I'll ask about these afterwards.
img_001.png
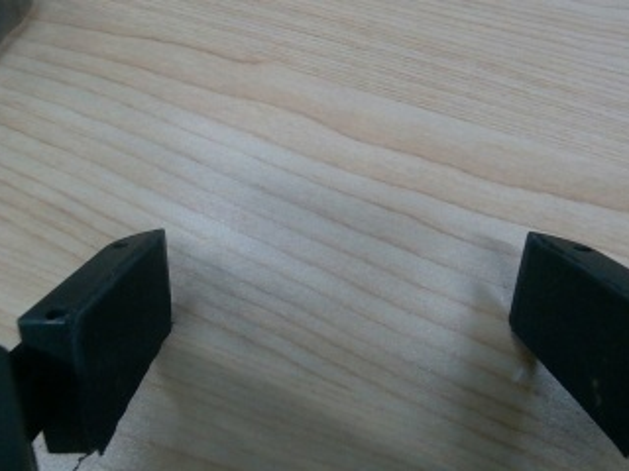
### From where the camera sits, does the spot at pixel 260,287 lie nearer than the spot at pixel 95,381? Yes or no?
No

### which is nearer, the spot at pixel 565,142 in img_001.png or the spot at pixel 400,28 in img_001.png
spot at pixel 565,142 in img_001.png

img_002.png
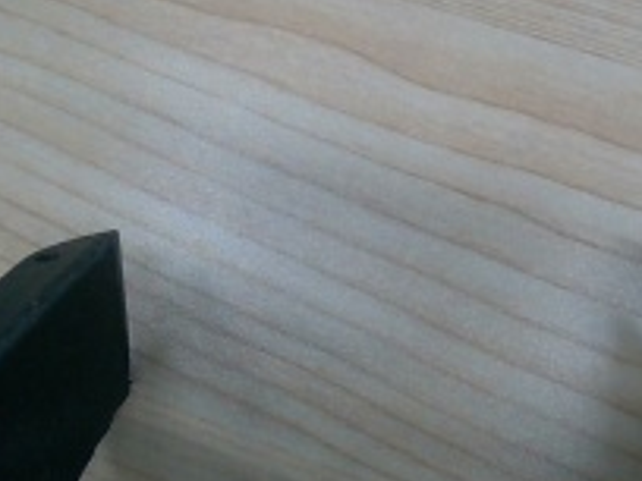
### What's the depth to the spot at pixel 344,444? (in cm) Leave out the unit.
9.6

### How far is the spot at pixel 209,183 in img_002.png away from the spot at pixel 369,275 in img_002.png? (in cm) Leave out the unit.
3.2

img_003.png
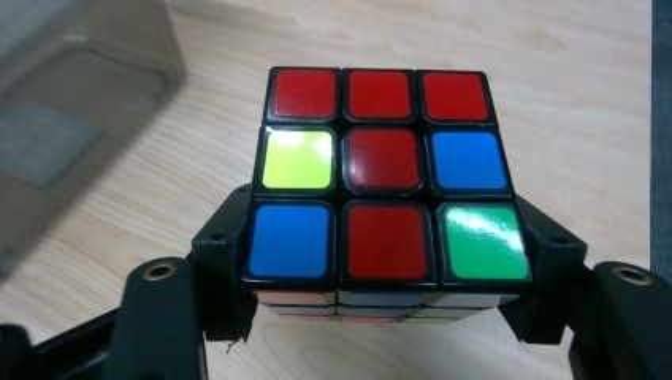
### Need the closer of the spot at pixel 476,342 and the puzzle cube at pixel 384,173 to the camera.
puzzle cube at pixel 384,173

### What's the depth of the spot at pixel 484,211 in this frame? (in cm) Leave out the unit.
7.5

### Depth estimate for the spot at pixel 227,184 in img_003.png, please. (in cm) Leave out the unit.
21.0

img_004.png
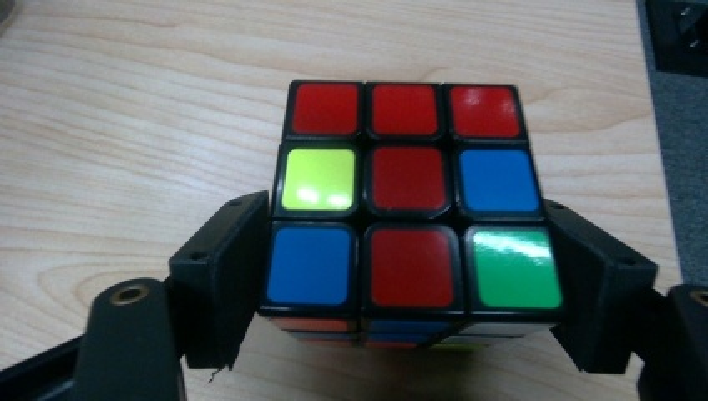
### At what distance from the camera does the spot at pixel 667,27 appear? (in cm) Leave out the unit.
105.1

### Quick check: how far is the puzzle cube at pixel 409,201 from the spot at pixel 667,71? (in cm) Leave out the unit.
130.2

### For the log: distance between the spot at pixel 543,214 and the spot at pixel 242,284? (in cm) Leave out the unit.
6.4

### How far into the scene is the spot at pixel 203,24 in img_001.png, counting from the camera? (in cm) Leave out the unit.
14.9

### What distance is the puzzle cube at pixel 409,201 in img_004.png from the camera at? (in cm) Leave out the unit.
7.6

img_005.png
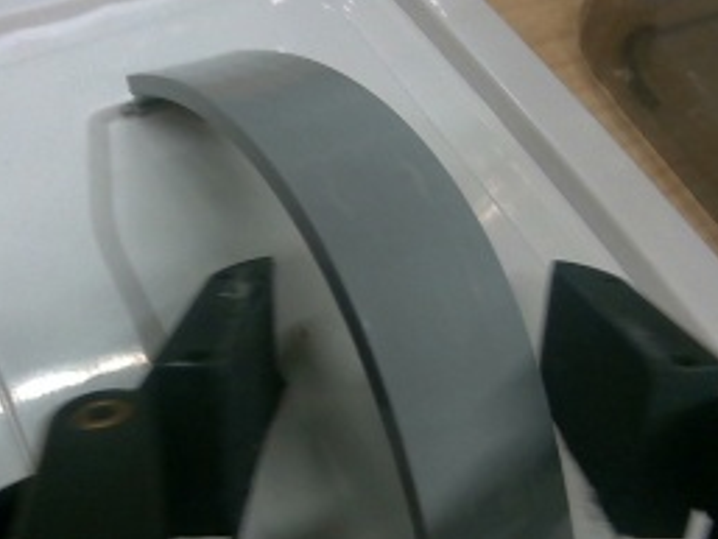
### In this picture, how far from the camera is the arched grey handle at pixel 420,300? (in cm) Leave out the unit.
7.7

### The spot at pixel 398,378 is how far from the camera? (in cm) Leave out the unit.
7.3

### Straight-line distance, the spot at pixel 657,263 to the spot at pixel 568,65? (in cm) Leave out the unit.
6.2

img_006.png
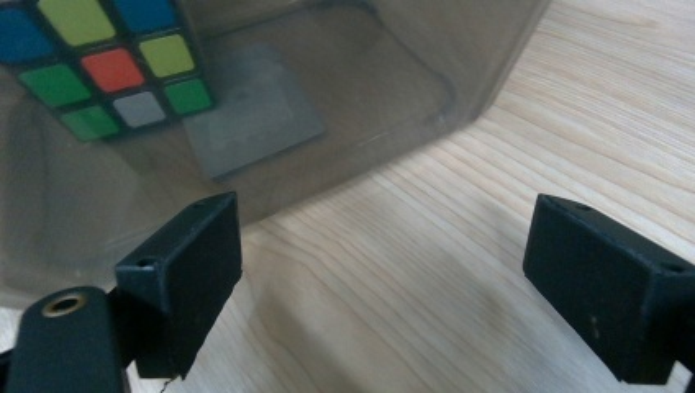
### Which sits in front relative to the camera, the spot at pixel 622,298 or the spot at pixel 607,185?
spot at pixel 622,298

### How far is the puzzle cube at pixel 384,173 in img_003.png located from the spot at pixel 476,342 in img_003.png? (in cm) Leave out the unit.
12.6

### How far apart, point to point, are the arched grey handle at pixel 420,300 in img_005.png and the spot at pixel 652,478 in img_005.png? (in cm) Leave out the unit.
3.5

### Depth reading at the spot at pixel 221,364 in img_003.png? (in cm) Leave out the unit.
15.8

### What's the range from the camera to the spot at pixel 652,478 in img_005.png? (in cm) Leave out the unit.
7.3

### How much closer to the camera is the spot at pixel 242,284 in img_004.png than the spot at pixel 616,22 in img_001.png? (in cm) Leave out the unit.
7.9

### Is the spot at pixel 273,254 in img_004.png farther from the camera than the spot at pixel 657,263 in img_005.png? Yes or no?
No

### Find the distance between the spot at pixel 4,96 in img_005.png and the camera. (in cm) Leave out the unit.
13.9

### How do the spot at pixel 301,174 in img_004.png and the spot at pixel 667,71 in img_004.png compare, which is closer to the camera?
spot at pixel 301,174 in img_004.png

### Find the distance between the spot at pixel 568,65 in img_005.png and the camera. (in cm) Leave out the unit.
16.8

